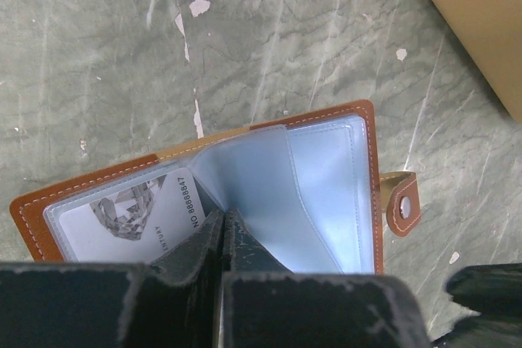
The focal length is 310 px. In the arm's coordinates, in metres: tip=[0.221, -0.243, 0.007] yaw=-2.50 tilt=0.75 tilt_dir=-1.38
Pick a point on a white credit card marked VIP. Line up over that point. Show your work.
White credit card marked VIP: at (131, 225)
Where the gripper would land: (222, 209)
Error right in the image ≈ -0.043 m
Error up in the image ≈ 0.002 m
Image right, in the arm's axes = (cos(yaw), sin(yaw)) = (cos(-2.50), sin(-2.50)) = (-0.801, -0.598)
Image up, in the arm's axes = (-sin(yaw), cos(yaw)) = (0.598, -0.801)
Move = error right · image right + error up · image up = -0.043 · (-0.801, -0.598) + 0.002 · (0.598, -0.801) = (0.036, 0.024) m
Goal = tip + move = (0.221, -0.243) + (0.036, 0.024) = (0.257, -0.219) m
Length of the move = √(0.036² + 0.024²) = 0.043 m
Already lined up (within 0.02 m)? 0.043 ≥ 0.02, so no
